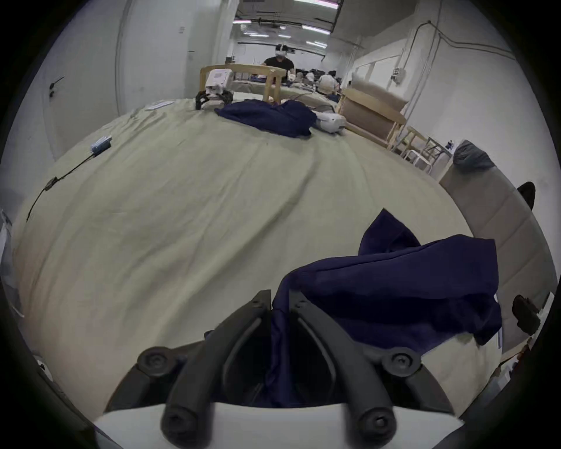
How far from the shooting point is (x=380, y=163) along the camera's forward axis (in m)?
0.49

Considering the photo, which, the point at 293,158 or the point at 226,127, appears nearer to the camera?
the point at 293,158

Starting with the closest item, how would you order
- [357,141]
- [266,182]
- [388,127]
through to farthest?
[266,182]
[357,141]
[388,127]

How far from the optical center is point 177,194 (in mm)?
209

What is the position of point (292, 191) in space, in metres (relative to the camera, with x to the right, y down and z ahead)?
(0.019, -0.054, 0.260)

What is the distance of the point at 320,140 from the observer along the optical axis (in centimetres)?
46.8

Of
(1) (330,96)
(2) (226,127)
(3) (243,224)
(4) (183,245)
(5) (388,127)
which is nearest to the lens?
(4) (183,245)

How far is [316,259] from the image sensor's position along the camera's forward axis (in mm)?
191

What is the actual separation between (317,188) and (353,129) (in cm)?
114.1

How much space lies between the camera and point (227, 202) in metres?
0.22

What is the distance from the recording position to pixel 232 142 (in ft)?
1.11

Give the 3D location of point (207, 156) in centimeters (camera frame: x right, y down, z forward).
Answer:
(-14.2, -13.1, 28.3)

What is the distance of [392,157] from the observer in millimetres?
649

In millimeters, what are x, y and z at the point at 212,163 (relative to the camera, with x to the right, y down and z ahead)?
(-122, -110, 270)

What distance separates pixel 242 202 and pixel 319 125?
532 mm

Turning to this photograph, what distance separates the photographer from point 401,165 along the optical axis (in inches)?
23.80

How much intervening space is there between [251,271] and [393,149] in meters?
3.37

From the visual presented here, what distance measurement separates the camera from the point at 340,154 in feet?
1.40

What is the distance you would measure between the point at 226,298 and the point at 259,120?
1.519ft

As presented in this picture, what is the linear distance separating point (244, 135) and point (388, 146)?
1226mm

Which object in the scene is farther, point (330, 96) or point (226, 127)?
point (330, 96)

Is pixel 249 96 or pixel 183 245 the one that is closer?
pixel 183 245

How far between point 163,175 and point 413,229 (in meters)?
0.50
